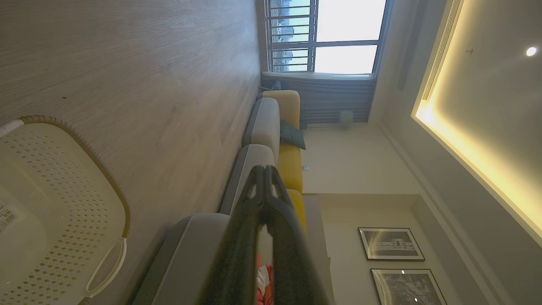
Depth estimate for the grey cushion @ (x=186, y=245), please. Report lengths in m. No need to be exact. Answer: The camera is 0.7 m from the grey cushion @ (x=186, y=245).
From the camera, how far is the surface at (x=248, y=69), in m? No need to be exact. Answer: Approximately 2.6 m.
How far away does the surface at (x=131, y=291) sit from the point where this was shot, in m? No need to be exact. Answer: Estimated at 0.6 m.
I want to know how far the surface at (x=399, y=206) is from the camera. Report lengths in m. No need to be exact. Answer: The depth is 3.0 m.
I need to know which is nearer the camera, the surface at (x=93, y=196) or the surface at (x=360, y=150). Answer: The surface at (x=93, y=196) is nearer.
